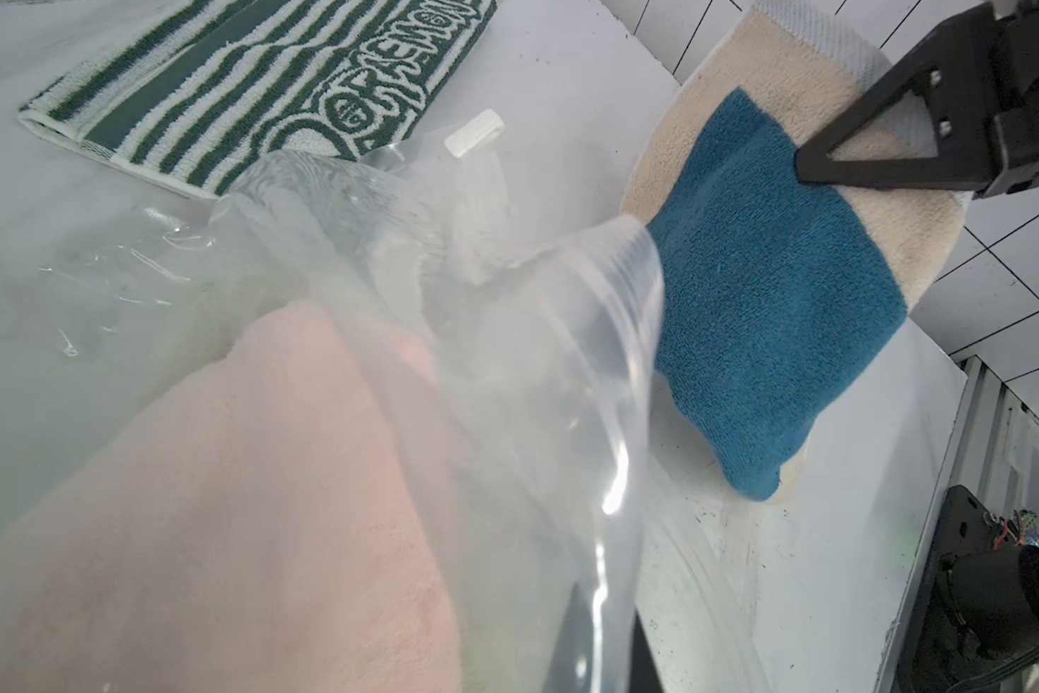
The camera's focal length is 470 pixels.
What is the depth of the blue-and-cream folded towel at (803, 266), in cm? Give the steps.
Physical size ≈ 17.9 cm
Endpoints: (645, 148), (893, 334)
Apparent size = √((893 − 645)² + (334 − 148)²) = 310 px
Distance from the camera = focal length × physical size ÷ apparent size = 470 × 17.9 ÷ 310 = 27.1 cm
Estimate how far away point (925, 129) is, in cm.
21.6
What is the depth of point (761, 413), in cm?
27.3
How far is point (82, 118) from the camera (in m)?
0.275
